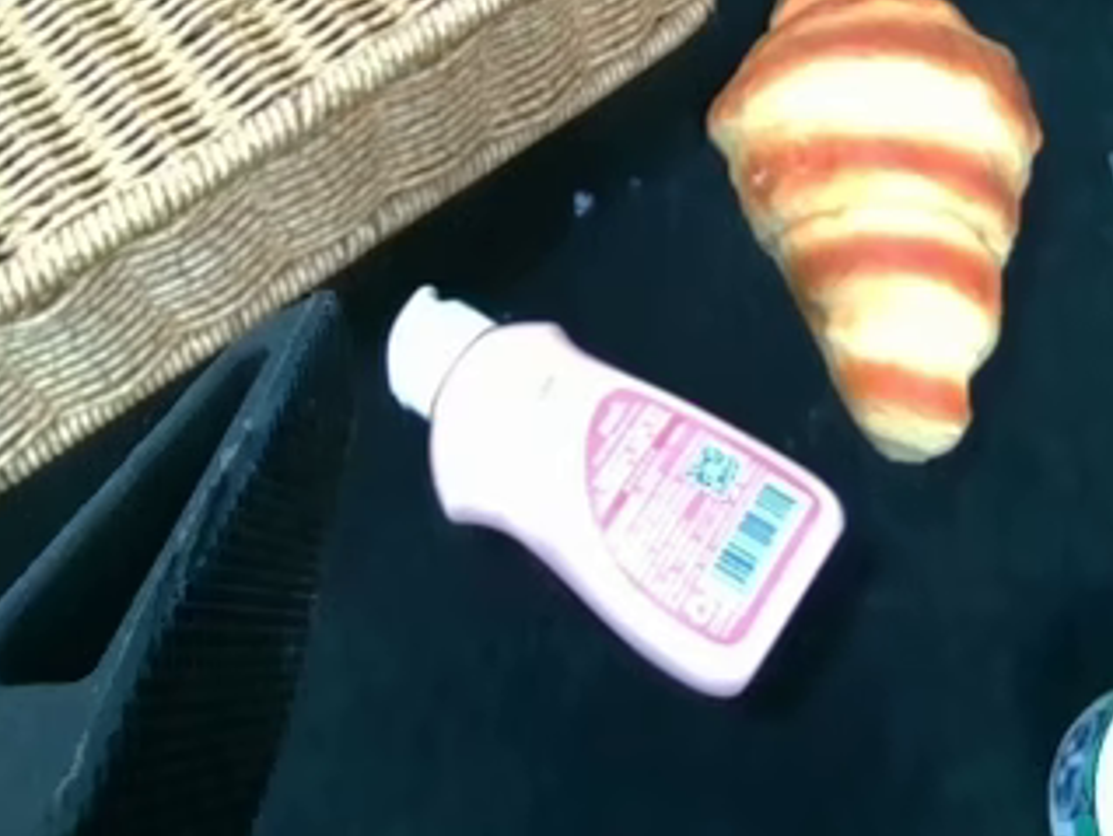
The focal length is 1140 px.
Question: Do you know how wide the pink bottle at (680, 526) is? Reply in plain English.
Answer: To grasp the pink bottle at (680, 526), the gripper must open about 1.8 inches.

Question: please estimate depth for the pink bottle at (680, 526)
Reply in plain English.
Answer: In camera coordinates, the pink bottle at (680, 526) has a depth of 9.7 inches.

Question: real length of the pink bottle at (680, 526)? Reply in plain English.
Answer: The actual length of the pink bottle at (680, 526) is close to 4.3 inches.

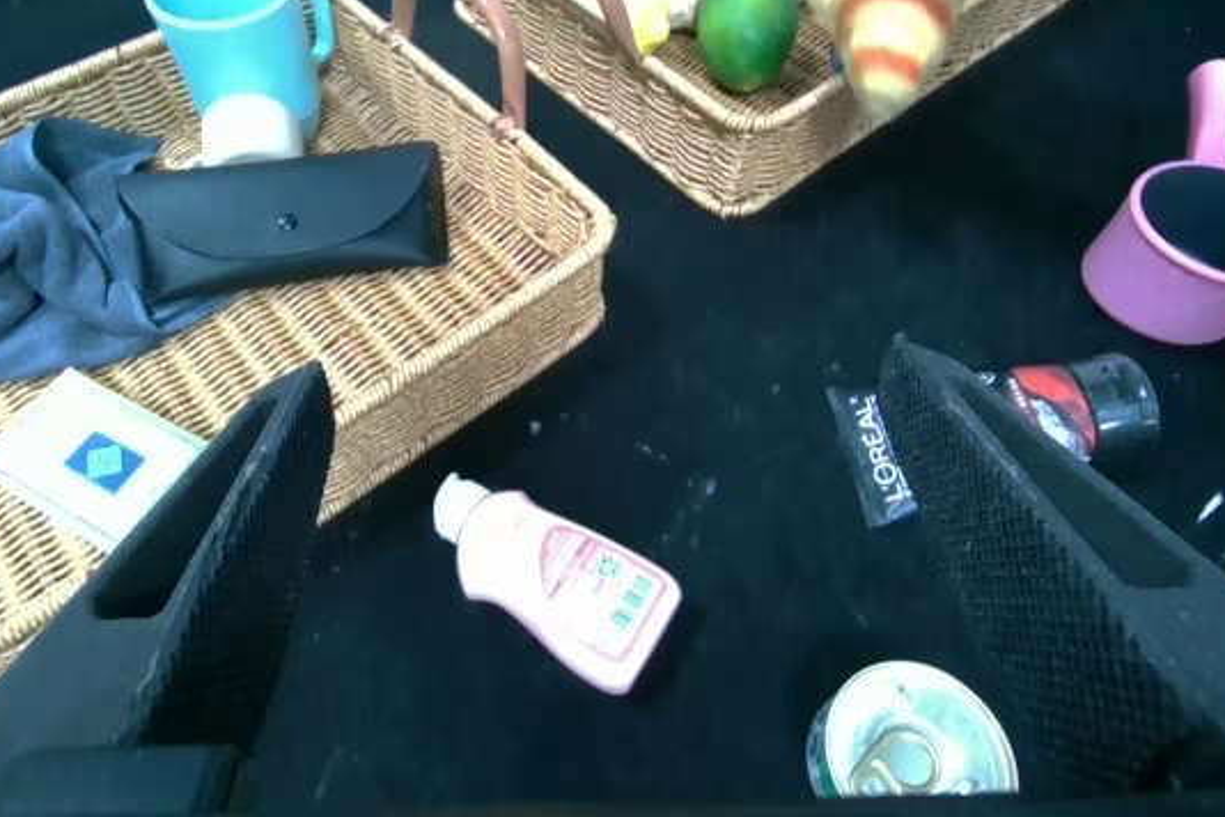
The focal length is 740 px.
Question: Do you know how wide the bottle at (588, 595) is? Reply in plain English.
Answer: To grasp the bottle at (588, 595), the gripper must open about 1.8 inches.

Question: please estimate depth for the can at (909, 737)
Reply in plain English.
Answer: In camera coordinates, the can at (909, 737) has a depth of 10.5 inches.

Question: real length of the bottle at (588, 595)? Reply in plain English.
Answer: The actual length of the bottle at (588, 595) is close to 4.4 inches.

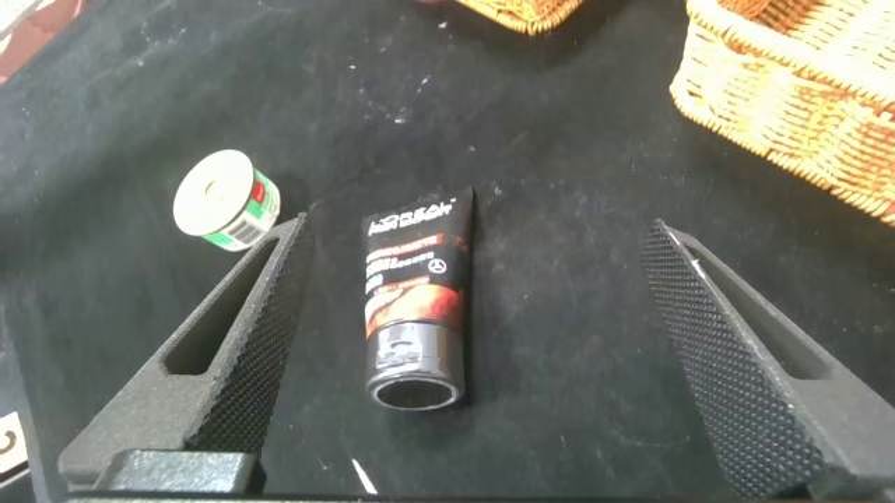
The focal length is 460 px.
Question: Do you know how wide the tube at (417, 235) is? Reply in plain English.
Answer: To grasp the tube at (417, 235), the gripper must open about 2.0 inches.

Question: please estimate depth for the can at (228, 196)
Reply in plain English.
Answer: In camera coordinates, the can at (228, 196) has a depth of 12.1 inches.

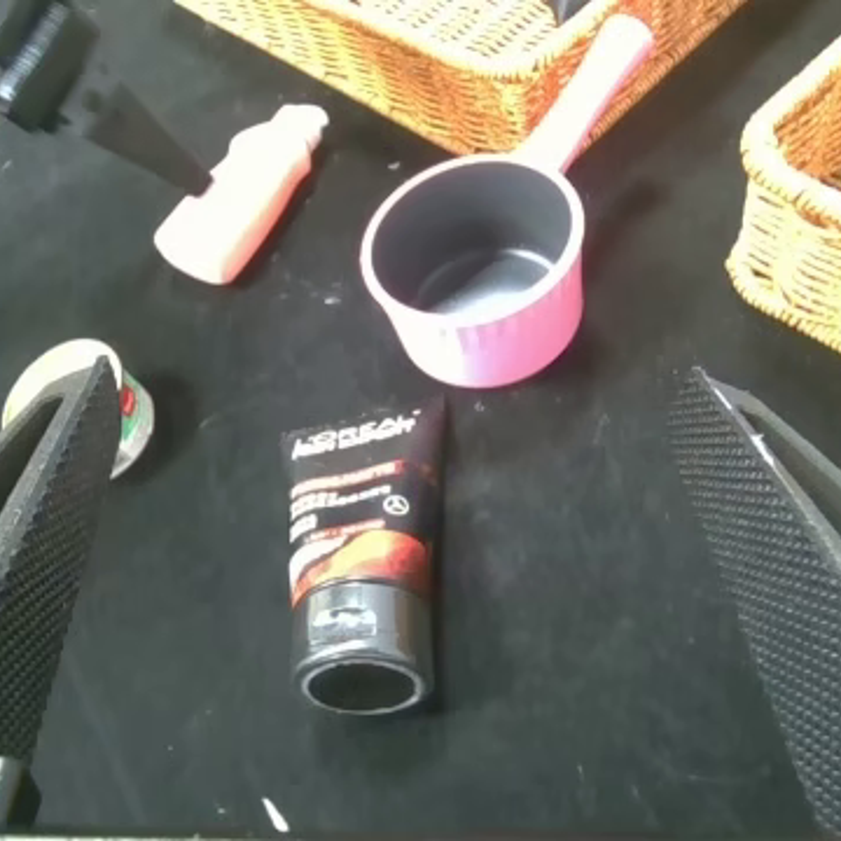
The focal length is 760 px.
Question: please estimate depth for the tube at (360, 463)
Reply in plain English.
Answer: In camera coordinates, the tube at (360, 463) has a depth of 12.1 inches.

